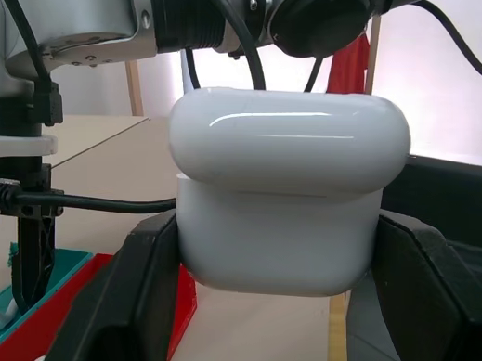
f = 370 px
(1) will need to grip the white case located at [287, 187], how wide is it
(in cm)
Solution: 5 cm
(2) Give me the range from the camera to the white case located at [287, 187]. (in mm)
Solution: 77 mm
